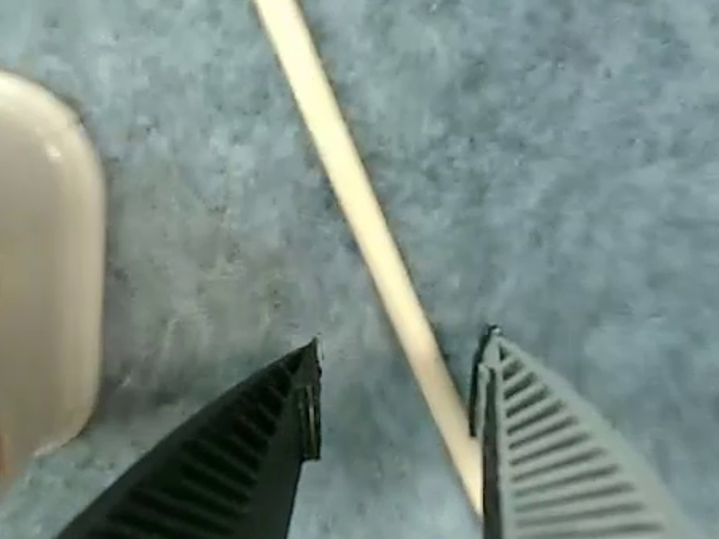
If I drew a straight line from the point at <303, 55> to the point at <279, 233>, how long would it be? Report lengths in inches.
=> It's about 1.2 inches.
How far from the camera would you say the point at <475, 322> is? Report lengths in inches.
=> I'd estimate 5.0 inches.
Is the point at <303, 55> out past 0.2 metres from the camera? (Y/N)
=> N
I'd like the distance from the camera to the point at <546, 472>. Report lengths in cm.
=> 9.5 centimetres.
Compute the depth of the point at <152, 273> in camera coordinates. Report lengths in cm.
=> 12.8 centimetres, roughly.
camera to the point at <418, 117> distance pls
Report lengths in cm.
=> Estimated at 11.6 centimetres.
